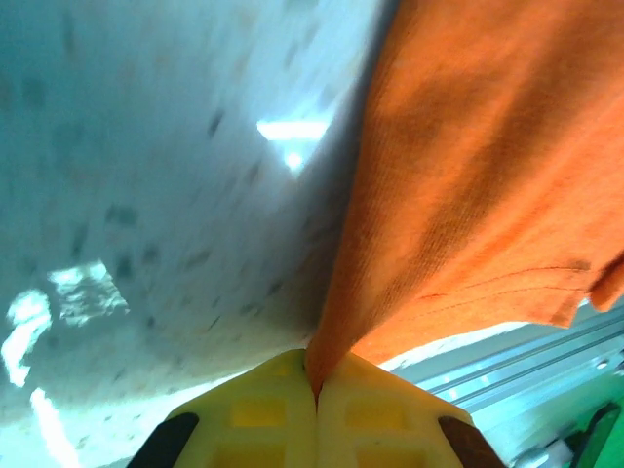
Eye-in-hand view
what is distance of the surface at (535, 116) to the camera Approx. 6.9 centimeters
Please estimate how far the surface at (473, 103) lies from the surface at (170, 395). Approx. 8.9 centimeters
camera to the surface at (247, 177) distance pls Approx. 5.9 centimeters
